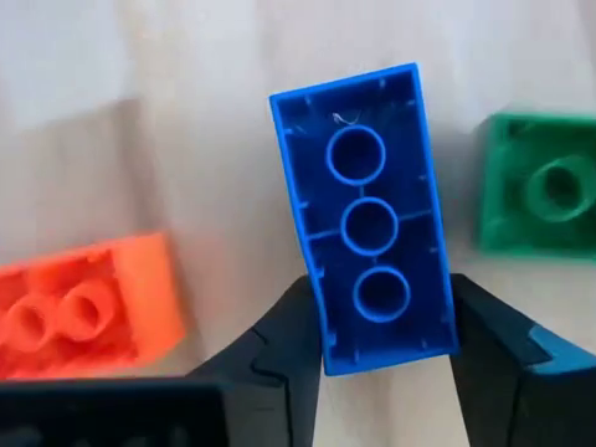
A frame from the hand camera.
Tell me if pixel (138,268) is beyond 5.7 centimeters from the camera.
yes
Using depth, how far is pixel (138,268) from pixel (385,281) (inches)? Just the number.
2.5
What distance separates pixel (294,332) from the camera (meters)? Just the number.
0.074
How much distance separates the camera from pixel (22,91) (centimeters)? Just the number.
13.1
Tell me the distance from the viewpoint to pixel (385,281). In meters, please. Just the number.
0.087
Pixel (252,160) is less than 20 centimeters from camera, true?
yes
